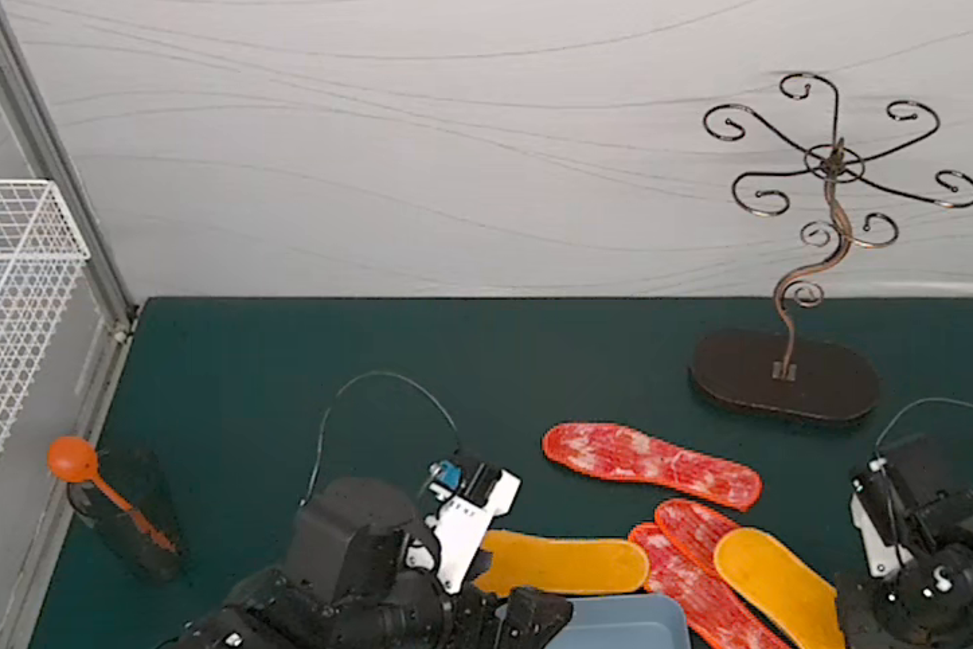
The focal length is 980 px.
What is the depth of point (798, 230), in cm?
98.8
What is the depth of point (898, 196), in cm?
89.3
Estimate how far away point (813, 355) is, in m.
1.143
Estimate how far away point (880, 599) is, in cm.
72.2
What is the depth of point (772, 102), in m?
0.970
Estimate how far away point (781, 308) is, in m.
1.074
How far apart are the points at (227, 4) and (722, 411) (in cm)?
68.2
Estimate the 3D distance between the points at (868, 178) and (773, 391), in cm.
31.3
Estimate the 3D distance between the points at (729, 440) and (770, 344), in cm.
11.9
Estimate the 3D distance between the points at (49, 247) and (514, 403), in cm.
53.9
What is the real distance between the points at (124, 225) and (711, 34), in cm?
72.4
